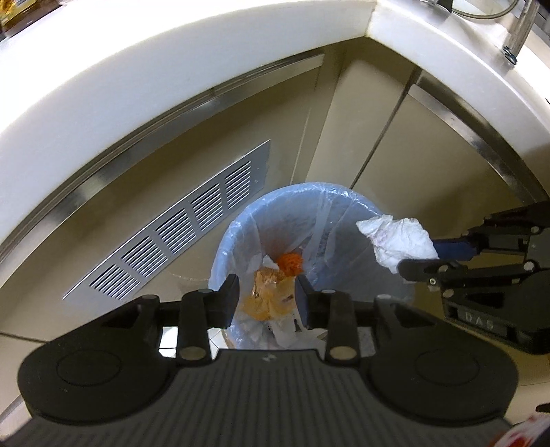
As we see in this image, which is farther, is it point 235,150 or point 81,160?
point 235,150

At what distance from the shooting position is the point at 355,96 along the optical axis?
0.244 meters

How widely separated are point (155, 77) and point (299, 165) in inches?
10.70

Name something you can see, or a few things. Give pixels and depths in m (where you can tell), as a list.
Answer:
- metal vent grille (179, 229): 0.222 m
- small orange scrap (290, 263): 0.443 m
- crumpled brown-orange wrapper (266, 299)
- pale blue basket bin (292, 192): 0.321 m
- crumpled white paper tissue (399, 240): 0.184 m

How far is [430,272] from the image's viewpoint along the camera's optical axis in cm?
15.1

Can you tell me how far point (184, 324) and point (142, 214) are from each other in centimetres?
12.0

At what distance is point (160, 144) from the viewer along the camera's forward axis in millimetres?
139

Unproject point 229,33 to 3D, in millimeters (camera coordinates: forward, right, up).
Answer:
(90, -18, 81)

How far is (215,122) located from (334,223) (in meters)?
0.250

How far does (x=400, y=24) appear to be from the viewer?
135 millimetres

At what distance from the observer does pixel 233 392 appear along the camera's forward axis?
46 mm

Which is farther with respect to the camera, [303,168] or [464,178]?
[303,168]

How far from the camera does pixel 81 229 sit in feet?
0.423

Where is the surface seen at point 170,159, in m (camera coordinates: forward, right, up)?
(0.155, -0.064, 0.038)

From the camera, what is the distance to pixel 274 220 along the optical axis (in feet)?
1.117

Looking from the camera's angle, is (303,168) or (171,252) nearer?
(171,252)

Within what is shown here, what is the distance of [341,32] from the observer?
142 millimetres

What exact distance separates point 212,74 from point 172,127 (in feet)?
0.157
